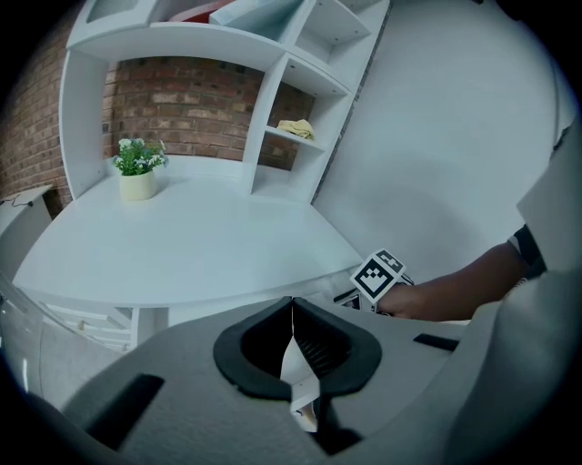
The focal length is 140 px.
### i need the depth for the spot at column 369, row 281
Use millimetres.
about 214 mm

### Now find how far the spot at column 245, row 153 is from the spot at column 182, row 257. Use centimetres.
about 50.2 cm

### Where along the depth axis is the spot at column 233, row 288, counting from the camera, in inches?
about 8.9 in

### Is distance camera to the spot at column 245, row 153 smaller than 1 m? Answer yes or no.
yes

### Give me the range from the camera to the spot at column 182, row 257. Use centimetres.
about 23.2 cm

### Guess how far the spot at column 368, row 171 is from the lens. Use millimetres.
about 682 mm

